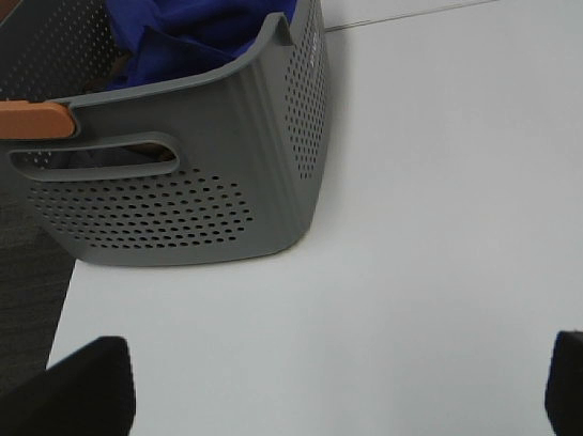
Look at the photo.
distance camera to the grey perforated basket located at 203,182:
38.0 centimeters
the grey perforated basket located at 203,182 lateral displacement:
9.4 centimeters to the left
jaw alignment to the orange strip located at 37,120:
17.9 centimeters to the left / 2.2 centimeters up
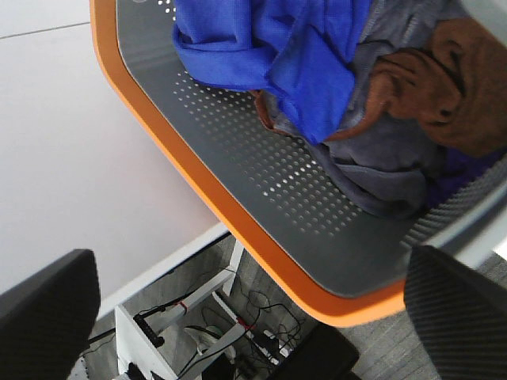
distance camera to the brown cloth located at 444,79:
32.5 centimeters
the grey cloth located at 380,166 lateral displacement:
12.7 centimeters to the right
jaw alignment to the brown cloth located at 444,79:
16.1 centimeters to the right / 2.9 centimeters up
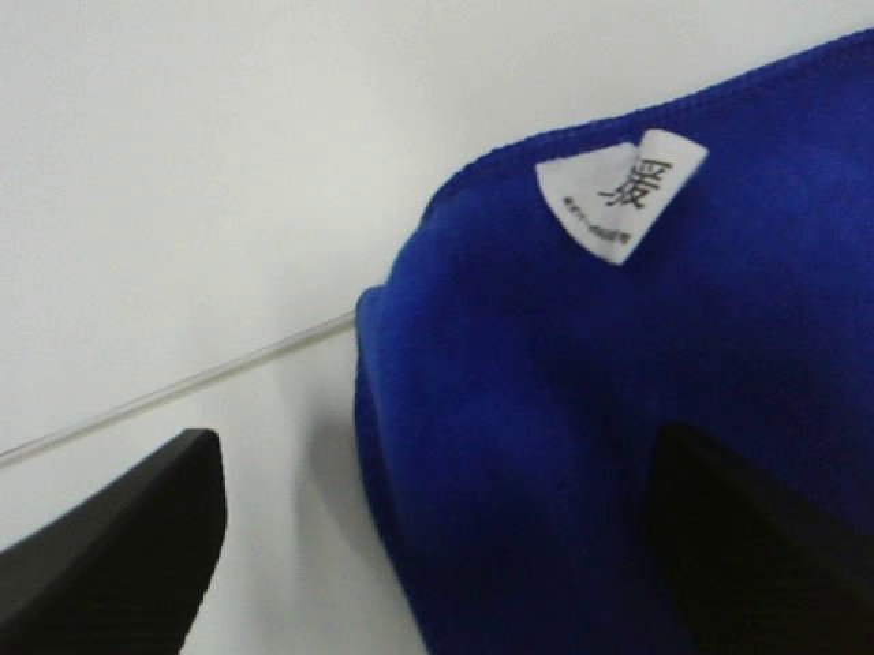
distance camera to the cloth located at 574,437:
13.4 centimeters
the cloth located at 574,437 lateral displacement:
2.8 centimeters to the right
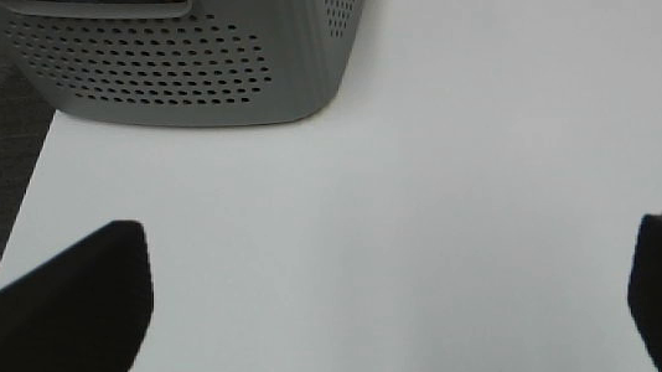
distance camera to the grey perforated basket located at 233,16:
36.6 centimeters
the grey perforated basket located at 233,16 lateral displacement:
9.0 centimeters to the left
